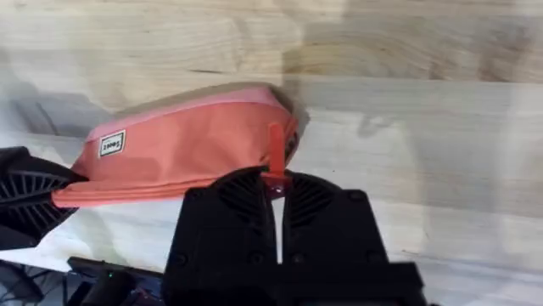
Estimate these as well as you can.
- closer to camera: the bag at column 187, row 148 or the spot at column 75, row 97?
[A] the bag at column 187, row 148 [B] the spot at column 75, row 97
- [A] the bag at column 187, row 148
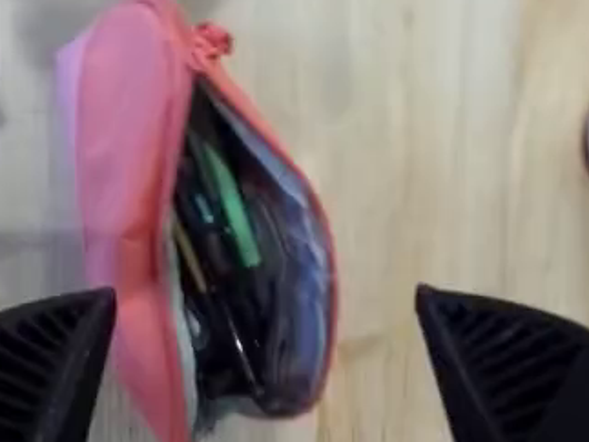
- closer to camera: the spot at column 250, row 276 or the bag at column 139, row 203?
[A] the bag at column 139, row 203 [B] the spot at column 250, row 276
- [A] the bag at column 139, row 203
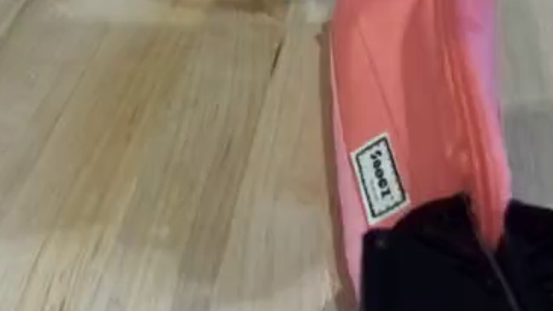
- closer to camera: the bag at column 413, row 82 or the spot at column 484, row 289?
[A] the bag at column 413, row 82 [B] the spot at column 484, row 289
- [B] the spot at column 484, row 289
